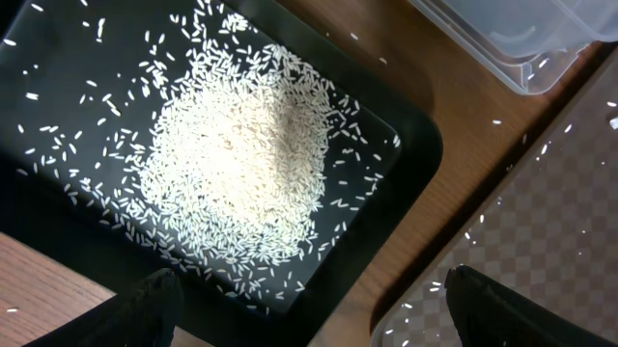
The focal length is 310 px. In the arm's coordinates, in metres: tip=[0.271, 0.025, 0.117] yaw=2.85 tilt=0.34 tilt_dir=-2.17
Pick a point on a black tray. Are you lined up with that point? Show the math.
Black tray: pixel (415, 145)
Where the gripper would land: (291, 199)
Error right in the picture ≈ 0.083 m
Error up in the picture ≈ 0.039 m
Picture right, in the arm's axes = (cos(yaw), sin(yaw)) = (cos(2.85), sin(2.85)) = (-0.958, 0.287)
Picture up, in the arm's axes = (-sin(yaw), cos(yaw)) = (-0.287, -0.958)
Move = error right × picture right + error up × picture up = 0.083 × (-0.958, 0.287) + 0.039 × (-0.287, -0.958) = (-0.091, -0.014) m
Target = tip + move = (0.271, 0.025) + (-0.091, -0.014) = (0.180, 0.011) m
Length of the move = √((-0.091)² + (-0.014)²) = 0.092 m
Lined up (within 0.02 m)? 0.092 ≥ 0.02, so no
